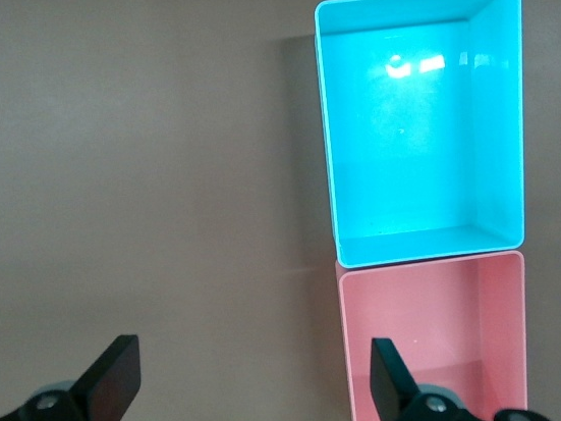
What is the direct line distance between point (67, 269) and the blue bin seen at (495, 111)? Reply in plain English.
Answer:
About 25.5 inches apart.
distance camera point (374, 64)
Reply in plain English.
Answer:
21.6 inches from the camera.
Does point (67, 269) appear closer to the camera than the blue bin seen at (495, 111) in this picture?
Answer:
No.
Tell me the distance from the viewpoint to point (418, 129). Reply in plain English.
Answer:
About 22.2 inches.
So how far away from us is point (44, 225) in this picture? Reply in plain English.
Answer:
The depth is 23.0 inches.
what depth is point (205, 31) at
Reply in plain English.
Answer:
Close to 21.2 inches.
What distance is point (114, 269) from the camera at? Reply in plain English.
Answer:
The camera is 23.5 inches from point (114, 269).
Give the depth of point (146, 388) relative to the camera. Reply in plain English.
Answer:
Point (146, 388) sits about 24.8 inches away.
